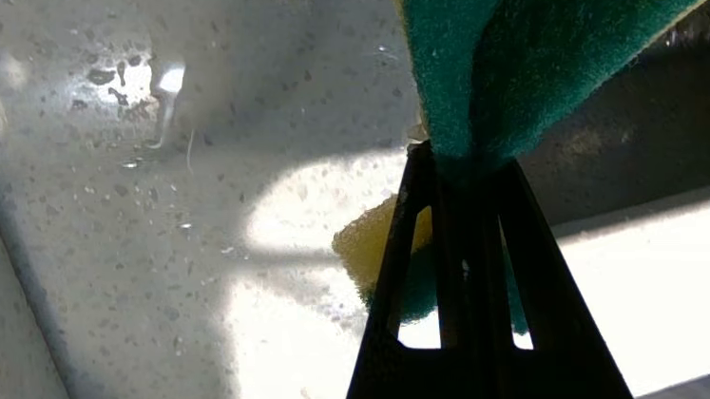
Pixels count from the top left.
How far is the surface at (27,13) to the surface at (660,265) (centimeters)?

27 cm

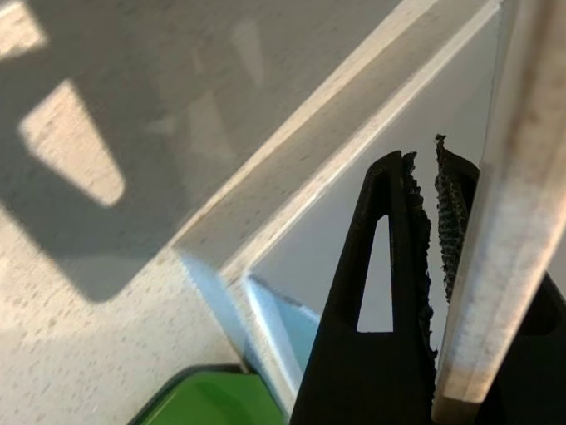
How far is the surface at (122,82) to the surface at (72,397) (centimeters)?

20 cm

